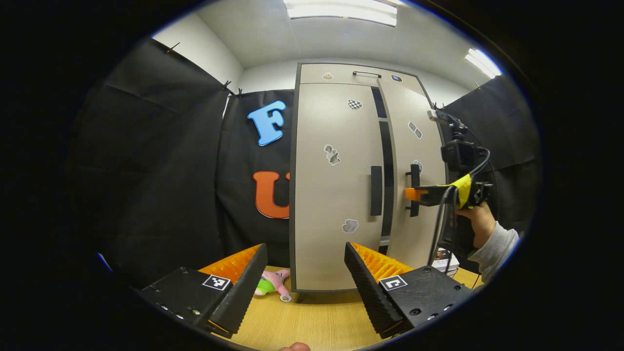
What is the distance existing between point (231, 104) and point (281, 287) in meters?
1.27

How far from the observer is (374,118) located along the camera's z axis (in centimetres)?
40.9

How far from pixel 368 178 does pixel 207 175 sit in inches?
31.43

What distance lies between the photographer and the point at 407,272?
6.7cm

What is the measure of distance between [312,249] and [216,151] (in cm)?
80.3

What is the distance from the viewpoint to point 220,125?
81.5cm

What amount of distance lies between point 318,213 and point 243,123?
0.85 metres

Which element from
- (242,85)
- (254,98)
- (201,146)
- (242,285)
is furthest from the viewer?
(242,85)

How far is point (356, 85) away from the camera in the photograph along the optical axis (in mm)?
422

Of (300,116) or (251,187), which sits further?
(251,187)

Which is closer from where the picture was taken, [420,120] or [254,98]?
[420,120]

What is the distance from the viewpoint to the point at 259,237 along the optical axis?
32.53 inches

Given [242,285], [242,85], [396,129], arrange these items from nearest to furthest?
[242,285] < [396,129] < [242,85]

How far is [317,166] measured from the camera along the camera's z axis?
0.41 m

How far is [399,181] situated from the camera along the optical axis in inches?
12.09

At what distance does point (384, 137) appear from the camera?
40.5 centimetres

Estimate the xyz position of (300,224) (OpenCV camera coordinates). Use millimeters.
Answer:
(-30, 146, 405)

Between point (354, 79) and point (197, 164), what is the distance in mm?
837

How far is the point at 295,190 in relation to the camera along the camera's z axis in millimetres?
409

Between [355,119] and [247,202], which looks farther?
[247,202]

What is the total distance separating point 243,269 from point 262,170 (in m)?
0.83

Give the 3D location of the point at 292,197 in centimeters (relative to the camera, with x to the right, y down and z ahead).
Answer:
(-4.9, 6.2, 40.9)

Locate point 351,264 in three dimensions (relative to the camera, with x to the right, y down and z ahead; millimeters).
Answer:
(37, 90, 118)
